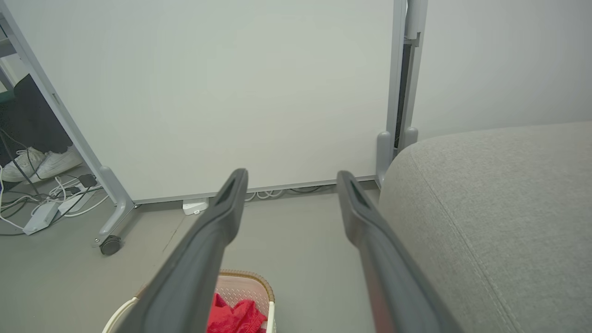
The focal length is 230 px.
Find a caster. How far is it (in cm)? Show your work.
Position in the image: (109, 246)
Endpoints: (103, 254), (118, 237)
Size in pixels = √((118 − 103)² + (254 − 237)²) = 23 px
Physical size ≈ 7.1 cm
Distance = focal length × physical size ÷ size in pixels = 230 × 7.1 ÷ 23 = 71.0 cm
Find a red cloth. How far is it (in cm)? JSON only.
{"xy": [241, 319], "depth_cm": 43.3}
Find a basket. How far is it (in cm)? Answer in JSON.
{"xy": [241, 285], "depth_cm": 46.7}
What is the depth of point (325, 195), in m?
0.856
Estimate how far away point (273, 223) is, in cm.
77.3
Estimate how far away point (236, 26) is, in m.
0.543
